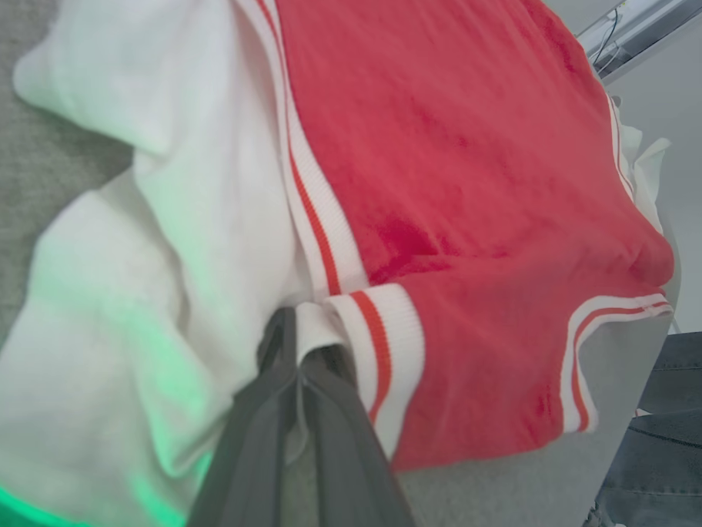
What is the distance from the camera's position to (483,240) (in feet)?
0.458

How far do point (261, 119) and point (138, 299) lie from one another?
5.3cm

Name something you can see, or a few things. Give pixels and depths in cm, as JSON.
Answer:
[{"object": "garment", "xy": [466, 142], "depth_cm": 14.8}]

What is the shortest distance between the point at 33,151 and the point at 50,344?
0.034 m

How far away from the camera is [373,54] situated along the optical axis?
0.125 metres

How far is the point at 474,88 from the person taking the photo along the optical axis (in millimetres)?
167

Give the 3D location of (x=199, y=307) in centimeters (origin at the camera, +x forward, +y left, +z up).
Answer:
(6.7, 2.8, -0.8)

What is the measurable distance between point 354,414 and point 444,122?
0.368ft

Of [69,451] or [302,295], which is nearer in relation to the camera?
[69,451]

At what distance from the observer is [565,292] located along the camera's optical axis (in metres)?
0.174

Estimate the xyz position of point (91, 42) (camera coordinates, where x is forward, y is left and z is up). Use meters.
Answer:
(0.062, 0.047, 0.040)

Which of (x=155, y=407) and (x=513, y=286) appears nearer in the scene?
(x=155, y=407)

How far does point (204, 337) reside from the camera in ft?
0.223

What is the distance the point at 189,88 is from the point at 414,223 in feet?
0.228

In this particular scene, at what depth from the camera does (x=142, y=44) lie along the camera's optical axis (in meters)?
0.067

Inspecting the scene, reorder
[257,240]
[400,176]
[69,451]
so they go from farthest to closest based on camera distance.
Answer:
[400,176], [257,240], [69,451]

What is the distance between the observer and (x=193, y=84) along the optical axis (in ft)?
0.234

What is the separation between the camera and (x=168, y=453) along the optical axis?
0.060 metres
